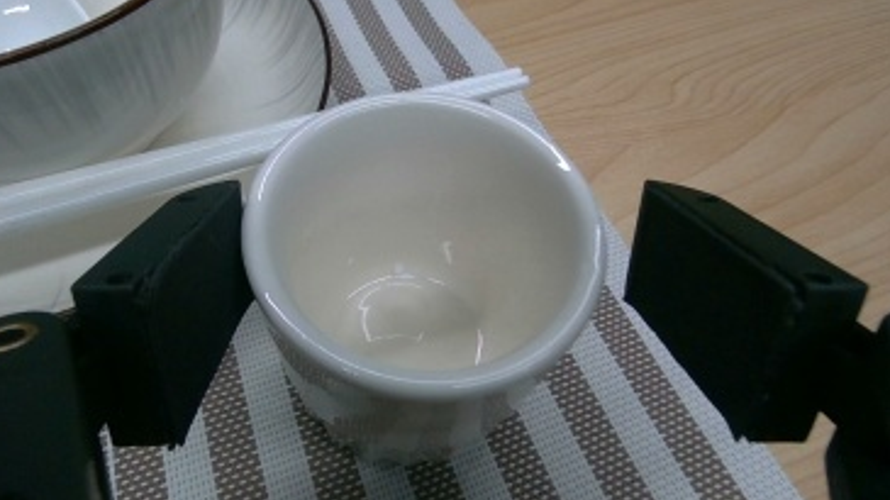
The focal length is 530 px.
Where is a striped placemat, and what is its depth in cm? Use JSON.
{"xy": [574, 452], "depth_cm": 13.9}
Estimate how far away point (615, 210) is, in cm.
18.5
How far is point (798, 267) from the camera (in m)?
0.07
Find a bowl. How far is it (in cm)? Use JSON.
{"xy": [49, 74], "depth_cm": 10.7}
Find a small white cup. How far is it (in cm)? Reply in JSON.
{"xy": [423, 262], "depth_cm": 14.0}
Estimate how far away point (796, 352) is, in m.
0.07
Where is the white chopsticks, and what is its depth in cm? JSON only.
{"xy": [135, 179], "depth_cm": 13.3}
